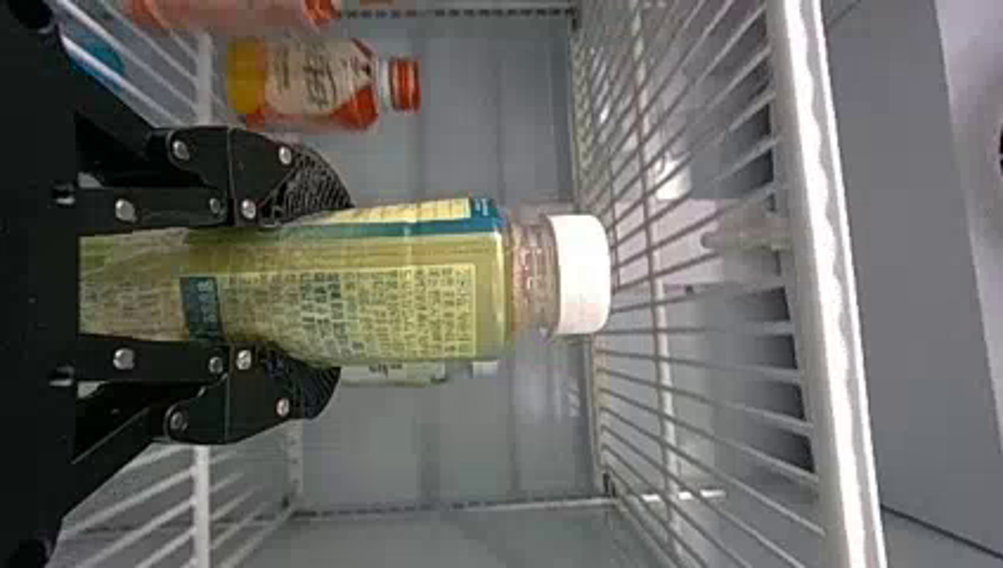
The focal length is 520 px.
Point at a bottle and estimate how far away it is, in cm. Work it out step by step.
Pixel: (322, 86)
Opposite edges: (228, 85), (419, 85)
Size in the image = 419 - 228 = 191 px
Real size ~ 12.7 cm
Depth = focal length * real size / size in the image = 520 * 12.7 / 191 = 34.6 cm
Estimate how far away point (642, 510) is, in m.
0.41
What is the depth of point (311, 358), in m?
0.16
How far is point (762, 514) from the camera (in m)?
0.40
